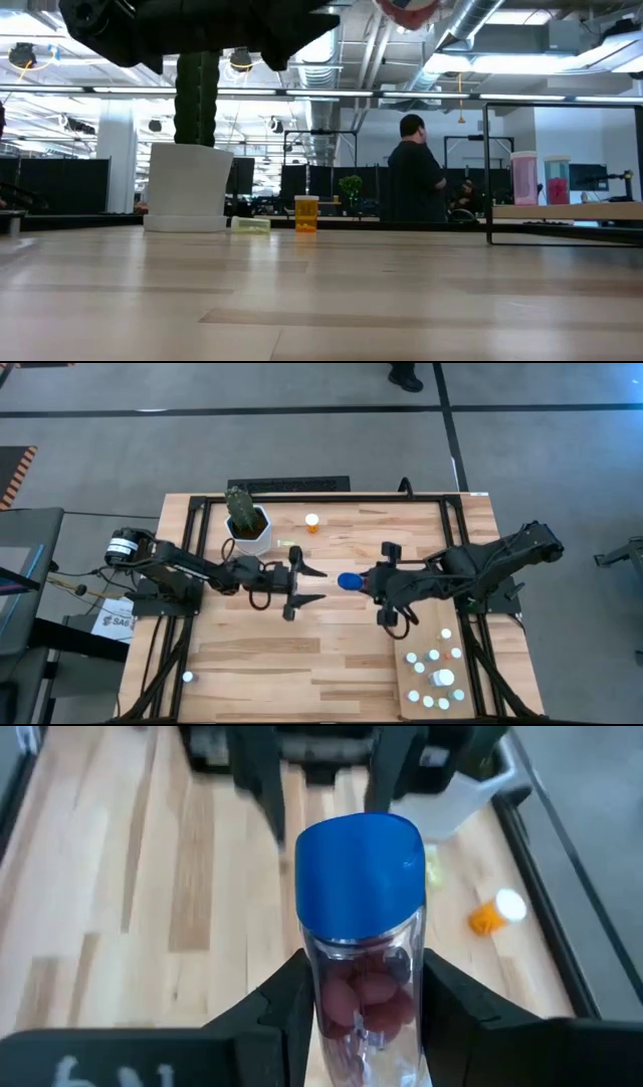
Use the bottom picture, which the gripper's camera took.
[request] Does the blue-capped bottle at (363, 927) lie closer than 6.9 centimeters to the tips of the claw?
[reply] Yep.
